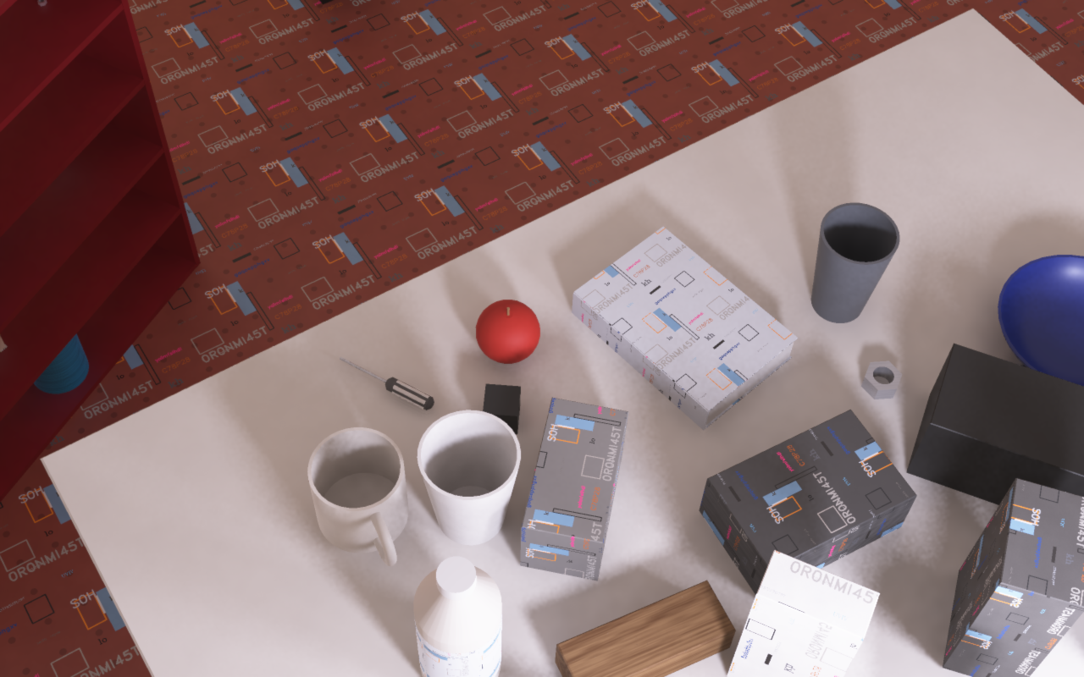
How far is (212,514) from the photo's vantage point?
1.293m

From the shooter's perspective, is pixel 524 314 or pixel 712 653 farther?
pixel 524 314

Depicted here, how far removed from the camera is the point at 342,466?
1.297 m

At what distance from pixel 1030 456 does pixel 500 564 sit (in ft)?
1.543

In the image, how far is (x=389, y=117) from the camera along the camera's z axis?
99.04 inches

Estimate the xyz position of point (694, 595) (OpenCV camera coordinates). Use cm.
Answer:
(12.9, 21.8, 121.8)

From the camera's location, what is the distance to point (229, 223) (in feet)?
7.782

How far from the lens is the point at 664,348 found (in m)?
1.367

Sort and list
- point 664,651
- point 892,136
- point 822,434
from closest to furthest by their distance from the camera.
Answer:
point 664,651 → point 822,434 → point 892,136

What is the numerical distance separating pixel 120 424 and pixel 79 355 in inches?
33.69

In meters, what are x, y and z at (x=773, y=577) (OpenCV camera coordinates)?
(0.175, 0.181, 1.090)

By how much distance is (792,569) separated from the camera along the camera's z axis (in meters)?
1.094

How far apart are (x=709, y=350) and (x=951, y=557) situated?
0.947 ft

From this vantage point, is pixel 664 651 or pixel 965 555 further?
pixel 965 555

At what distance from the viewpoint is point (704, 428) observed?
1.354 metres

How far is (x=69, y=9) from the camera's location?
1.845 m

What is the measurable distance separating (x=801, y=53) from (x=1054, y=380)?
1.452 m
